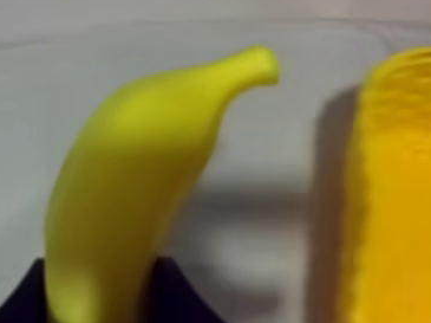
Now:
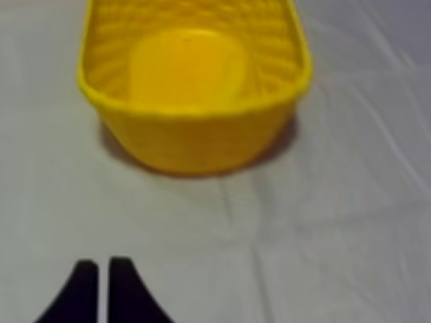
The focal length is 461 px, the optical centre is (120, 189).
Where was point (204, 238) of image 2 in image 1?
out of view
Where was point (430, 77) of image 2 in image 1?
out of view
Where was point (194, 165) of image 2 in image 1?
out of view
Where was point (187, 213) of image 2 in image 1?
out of view
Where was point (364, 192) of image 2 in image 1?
out of view
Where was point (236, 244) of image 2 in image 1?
out of view
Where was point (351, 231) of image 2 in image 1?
out of view
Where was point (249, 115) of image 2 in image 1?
out of view
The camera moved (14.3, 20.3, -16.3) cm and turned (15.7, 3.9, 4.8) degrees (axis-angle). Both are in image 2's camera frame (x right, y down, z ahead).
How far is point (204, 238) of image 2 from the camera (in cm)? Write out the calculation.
Match in image 1: out of view, so can't triangulate
Depth: about 36.8 cm
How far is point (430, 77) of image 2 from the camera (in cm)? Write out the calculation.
Match in image 1: out of view, so can't triangulate
Depth: about 43.7 cm
